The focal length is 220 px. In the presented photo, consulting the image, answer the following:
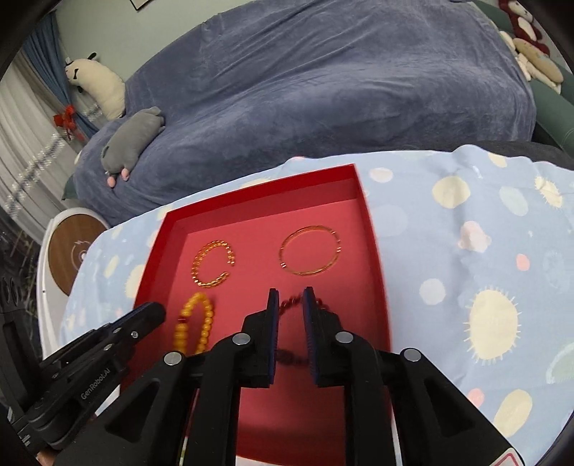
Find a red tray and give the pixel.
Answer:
[258, 200]

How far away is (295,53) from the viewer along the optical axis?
702mm

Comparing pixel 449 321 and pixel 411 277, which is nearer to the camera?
pixel 449 321

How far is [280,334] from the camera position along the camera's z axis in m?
0.179

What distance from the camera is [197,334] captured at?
20.4cm

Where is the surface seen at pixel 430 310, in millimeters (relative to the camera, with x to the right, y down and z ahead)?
(115, 56, 147)

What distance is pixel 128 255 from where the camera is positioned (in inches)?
13.62

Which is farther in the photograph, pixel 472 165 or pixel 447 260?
pixel 472 165

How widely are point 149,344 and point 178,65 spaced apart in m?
1.368

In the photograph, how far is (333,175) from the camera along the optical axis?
20.9 cm

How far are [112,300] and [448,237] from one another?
490 millimetres

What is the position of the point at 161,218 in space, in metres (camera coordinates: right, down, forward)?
(-0.234, -0.043, 0.364)

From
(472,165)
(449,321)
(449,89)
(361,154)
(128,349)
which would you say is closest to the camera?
(128,349)

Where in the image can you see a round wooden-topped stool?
(68, 247)

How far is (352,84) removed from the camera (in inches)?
21.45

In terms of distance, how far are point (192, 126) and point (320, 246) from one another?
874 mm

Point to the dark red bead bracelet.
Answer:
[292, 300]

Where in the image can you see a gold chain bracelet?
(213, 263)

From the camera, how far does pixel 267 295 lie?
206 mm

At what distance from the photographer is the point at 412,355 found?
65 millimetres

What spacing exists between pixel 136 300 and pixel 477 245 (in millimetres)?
349

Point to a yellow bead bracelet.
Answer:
(196, 322)

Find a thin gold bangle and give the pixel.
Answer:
(310,248)
